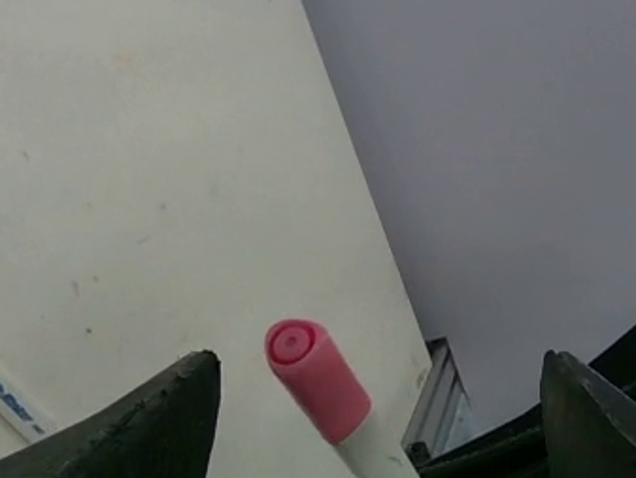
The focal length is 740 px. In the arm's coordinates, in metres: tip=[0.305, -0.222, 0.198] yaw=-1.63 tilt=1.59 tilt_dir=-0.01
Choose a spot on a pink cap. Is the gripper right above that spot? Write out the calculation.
Pink cap: at (302, 356)
Where the gripper would land: (332, 375)
Offset right in the picture ≈ -0.009 m
Offset up in the picture ≈ -0.002 m
Picture right, in the arm's axes = (cos(yaw), sin(yaw)) = (cos(-1.63), sin(-1.63)) = (-0.059, -0.998)
Picture up, in the arm's axes = (-sin(yaw), cos(yaw)) = (0.998, -0.059)
Move = offset right × picture right + offset up × picture up = -0.009 × (-0.059, -0.998) + (-0.002) × (0.998, -0.059) = (-0.001, 0.009) m
New position = tip + move = (0.305, -0.222) + (-0.001, 0.009) = (0.304, -0.213) m
Length of the move = √((-0.001)² + 0.009²) = 0.009 m
Lined up (within 0.02 m)? 0.009 < 0.02, so yes
